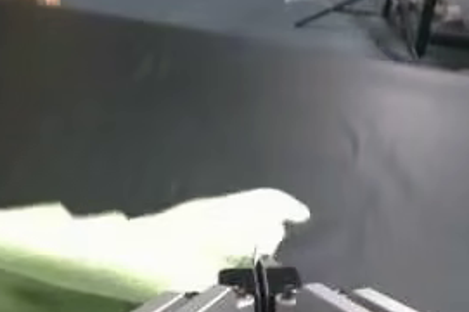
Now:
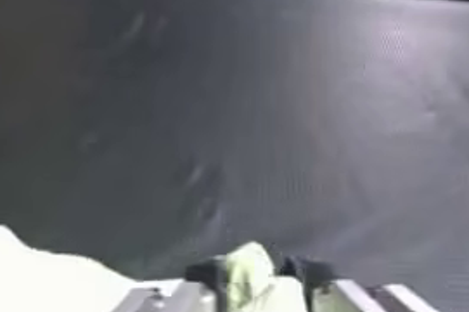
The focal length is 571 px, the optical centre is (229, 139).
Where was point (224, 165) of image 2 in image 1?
[195, 183]
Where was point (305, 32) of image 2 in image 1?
[276, 83]
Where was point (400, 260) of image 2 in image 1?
[307, 258]
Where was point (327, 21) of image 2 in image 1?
[295, 76]
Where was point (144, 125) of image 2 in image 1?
[142, 149]
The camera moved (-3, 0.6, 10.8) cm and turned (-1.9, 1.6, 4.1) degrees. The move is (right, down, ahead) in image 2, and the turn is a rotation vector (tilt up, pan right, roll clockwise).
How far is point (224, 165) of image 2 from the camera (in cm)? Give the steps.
Match in image 1: (195, 183)
Lens distortion: small
Corrected for the turn = (195, 183) rotated by (1.9, -1.6, -4.1) degrees = (182, 167)
Disparity in x = 182 - 224 = -42 px
Pixels from centre = 182 - 229 = -47 px
Depth = (focal length * move right - pixels from centre * move ahead) / disparity = (571 * (-3) - (-47) * 10.8) / (-42) = (-1713 - (-507.6)) / (-42) = -1205.4 / (-42) = 28.7 cm
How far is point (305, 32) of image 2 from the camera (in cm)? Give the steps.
Match in image 1: (276, 83)
Lens distortion: small
Corrected for the turn = (276, 83) rotated by (1.9, -1.6, -4.1) degrees = (255, 61)
Disparity in x = 255 - 305 = -50 px
Pixels from centre = 255 - 229 = 26 px
Depth = (focal length * move right - pixels from centre * move ahead) / disparity = (571 * (-3) - 26 * 10.8) / (-50) = (-1713 - 280.8) / (-50) = -1993.8 / (-50) = 39.9 cm
